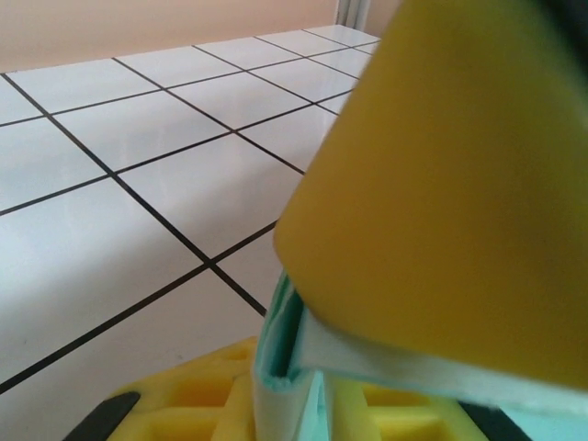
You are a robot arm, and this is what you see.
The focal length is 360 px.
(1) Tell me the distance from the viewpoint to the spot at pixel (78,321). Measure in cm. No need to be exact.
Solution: Approx. 15 cm
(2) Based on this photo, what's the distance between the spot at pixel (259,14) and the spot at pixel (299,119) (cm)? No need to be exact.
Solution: Approx. 30 cm
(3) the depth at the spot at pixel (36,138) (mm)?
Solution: Approx. 250 mm
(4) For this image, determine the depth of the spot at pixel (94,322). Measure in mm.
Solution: Approx. 151 mm
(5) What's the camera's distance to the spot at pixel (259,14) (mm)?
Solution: Approx. 523 mm
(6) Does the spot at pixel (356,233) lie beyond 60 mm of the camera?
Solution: No
